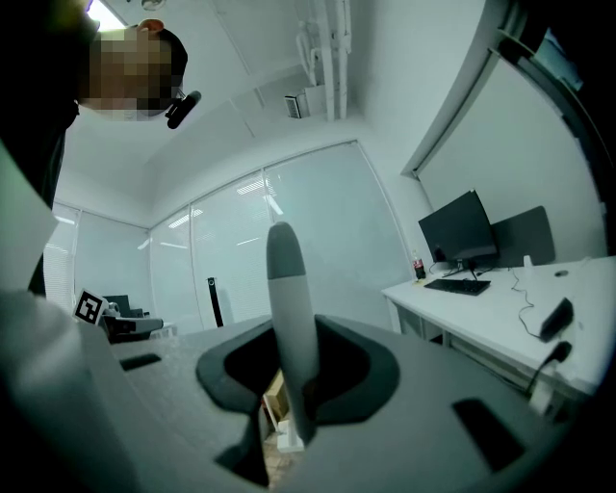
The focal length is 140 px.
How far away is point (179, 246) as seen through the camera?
5.432ft

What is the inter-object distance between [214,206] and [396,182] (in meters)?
2.081

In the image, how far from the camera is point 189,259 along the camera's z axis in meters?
1.592

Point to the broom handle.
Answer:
(293, 328)

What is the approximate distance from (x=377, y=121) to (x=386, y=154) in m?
0.402

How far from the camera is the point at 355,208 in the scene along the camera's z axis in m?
1.310

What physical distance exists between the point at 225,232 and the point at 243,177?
695mm

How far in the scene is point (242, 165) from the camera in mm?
1618

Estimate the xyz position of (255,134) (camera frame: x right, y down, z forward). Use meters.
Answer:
(-0.640, -1.535, 1.663)

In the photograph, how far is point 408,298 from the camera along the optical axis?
2.444ft

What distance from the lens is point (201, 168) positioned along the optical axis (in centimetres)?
175.1

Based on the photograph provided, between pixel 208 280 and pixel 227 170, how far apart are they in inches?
54.02

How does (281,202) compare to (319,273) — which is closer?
(319,273)

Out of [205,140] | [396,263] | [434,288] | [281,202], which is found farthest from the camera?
[205,140]

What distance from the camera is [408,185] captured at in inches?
47.91

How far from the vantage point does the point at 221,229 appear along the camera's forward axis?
1549 mm

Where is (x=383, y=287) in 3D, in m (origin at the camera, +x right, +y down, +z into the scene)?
(0.725, 0.371, 1.170)

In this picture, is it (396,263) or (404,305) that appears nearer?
(404,305)
